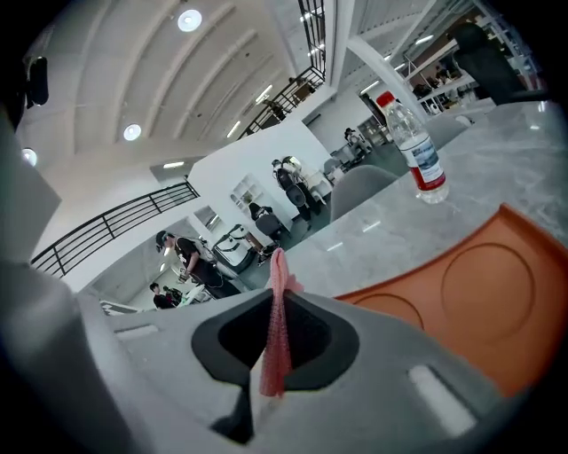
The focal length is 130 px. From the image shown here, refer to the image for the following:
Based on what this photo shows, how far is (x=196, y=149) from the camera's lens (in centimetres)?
477.7

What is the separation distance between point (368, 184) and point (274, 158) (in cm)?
300.4

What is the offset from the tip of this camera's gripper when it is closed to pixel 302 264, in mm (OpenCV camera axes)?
(72, 73, 292)

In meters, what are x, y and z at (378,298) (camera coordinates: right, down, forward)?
(0.097, 0.074, 0.106)

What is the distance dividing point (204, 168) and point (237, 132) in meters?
2.317

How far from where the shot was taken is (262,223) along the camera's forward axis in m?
2.810

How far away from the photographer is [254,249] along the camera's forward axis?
3777 mm

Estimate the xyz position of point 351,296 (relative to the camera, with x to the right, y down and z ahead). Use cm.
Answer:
(7.8, 8.1, 12.9)

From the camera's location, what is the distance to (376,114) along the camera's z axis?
3178 millimetres

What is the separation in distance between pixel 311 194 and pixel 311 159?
0.838m

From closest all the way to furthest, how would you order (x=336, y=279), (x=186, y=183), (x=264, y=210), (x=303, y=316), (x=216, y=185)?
(x=303, y=316) < (x=336, y=279) < (x=264, y=210) < (x=216, y=185) < (x=186, y=183)

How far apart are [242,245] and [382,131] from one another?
5840 millimetres

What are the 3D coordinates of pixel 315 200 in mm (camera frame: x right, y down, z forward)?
(762, -503, 2890)

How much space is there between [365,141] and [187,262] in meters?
5.596

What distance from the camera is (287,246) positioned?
8.830 feet

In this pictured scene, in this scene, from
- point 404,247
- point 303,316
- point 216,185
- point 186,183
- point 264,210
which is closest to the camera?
point 303,316

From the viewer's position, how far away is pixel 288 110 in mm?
3647

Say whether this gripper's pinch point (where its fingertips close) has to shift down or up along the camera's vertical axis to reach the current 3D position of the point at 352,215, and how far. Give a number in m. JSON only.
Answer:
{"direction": "up", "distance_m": 0.081}

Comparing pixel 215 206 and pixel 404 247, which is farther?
pixel 215 206

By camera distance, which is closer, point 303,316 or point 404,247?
point 303,316

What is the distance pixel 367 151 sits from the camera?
373.3cm

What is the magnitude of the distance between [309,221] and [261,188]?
1.518 meters

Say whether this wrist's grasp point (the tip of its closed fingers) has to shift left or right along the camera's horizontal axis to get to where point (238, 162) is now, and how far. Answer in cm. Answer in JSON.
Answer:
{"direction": "left", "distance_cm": 113.9}

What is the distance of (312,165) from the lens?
2.942m

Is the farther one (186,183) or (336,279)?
(186,183)

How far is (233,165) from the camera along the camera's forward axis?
3393 mm

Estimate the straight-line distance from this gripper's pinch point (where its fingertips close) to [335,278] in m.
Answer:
0.204
